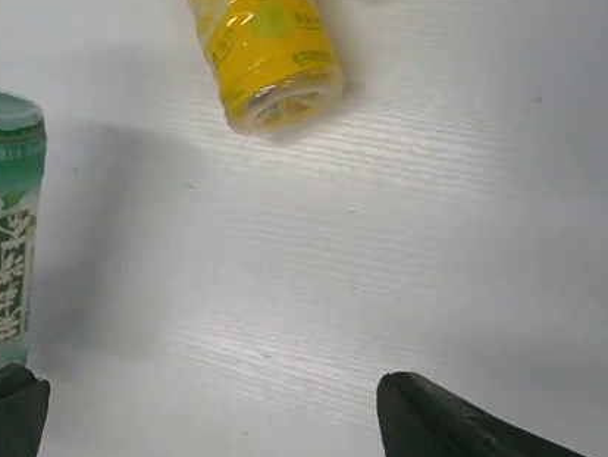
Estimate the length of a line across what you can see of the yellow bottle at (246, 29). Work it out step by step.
Physical size ~ 6.3 cm
Edges: (202, 45), (315, 6)
Size in pixels = sqrt((315 - 202)**2 + (45 - 6)**2) = 120 px
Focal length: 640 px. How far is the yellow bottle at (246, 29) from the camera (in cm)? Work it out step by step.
Depth = focal length * physical size / size in pixels = 640 * 6.3 / 120 = 33.6 cm
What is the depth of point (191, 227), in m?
0.426
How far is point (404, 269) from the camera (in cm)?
38.1
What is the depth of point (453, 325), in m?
0.375
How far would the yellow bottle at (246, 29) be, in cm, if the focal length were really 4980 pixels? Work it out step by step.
Depth = focal length * physical size / size in pixels = 4980 * 6.3 / 120 = 261.4 cm
